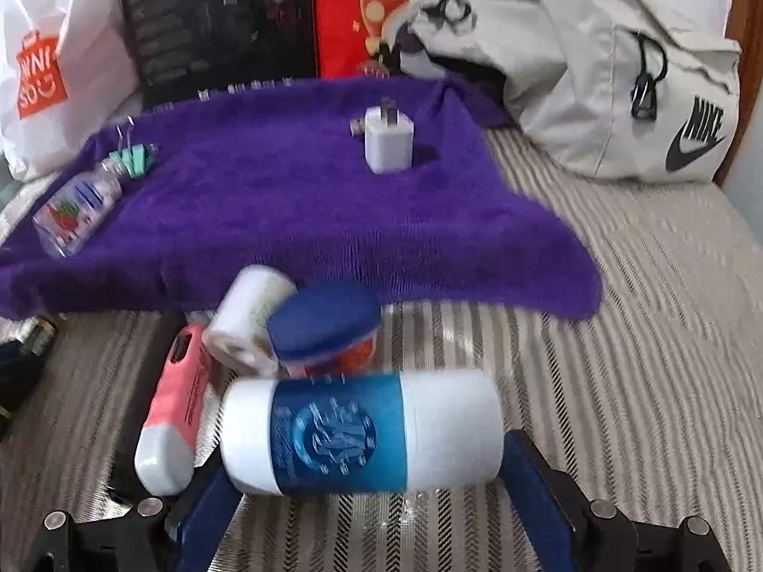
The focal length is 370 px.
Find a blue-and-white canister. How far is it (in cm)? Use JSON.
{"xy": [409, 431], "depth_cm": 8.8}
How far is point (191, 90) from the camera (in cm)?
29.4
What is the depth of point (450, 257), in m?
0.13
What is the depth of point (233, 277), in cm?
13.7
